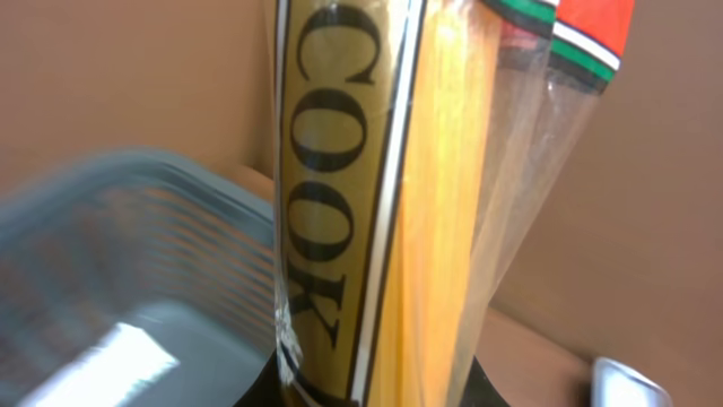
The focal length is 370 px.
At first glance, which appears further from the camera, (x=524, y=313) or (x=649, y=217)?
(x=524, y=313)

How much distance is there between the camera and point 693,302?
0.546 m

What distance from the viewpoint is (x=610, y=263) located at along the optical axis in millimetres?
572

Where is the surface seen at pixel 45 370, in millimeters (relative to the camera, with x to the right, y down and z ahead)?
(-344, 179, 394)

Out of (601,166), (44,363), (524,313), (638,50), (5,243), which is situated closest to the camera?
(5,243)

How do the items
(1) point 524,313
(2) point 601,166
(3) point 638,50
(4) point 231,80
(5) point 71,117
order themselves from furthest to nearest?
1. (1) point 524,313
2. (4) point 231,80
3. (2) point 601,166
4. (5) point 71,117
5. (3) point 638,50

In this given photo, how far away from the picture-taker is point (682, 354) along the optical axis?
60.2cm

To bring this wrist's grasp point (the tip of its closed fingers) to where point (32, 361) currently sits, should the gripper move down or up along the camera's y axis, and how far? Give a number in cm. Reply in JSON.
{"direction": "down", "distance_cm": 12.6}

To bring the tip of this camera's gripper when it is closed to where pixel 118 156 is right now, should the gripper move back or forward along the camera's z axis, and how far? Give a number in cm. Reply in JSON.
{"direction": "forward", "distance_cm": 26.1}

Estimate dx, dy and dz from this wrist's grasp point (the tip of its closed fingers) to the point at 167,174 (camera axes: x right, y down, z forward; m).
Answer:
(-0.199, -0.064, 0.278)

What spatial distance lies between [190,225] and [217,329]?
182 millimetres

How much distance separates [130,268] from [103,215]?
0.098 metres

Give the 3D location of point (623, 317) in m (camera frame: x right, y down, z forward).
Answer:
(0.438, 0.189, 0.613)

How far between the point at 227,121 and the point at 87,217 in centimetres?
39.5

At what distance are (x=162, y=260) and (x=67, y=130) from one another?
0.657 ft

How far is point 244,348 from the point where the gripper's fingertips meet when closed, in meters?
0.468

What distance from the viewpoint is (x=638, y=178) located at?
0.488 meters

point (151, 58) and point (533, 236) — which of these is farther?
point (533, 236)

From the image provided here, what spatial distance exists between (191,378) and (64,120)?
1.166 ft

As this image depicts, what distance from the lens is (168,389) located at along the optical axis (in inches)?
17.61

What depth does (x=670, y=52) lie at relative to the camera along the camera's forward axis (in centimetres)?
40.7

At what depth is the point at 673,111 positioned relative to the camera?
43.3 centimetres

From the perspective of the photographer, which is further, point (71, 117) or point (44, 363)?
point (71, 117)

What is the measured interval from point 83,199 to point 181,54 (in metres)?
0.301

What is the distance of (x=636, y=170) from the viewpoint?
48.5 cm

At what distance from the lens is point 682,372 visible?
622 millimetres

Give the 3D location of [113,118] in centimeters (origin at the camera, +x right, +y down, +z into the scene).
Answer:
(-34.5, -11.9, 50.1)
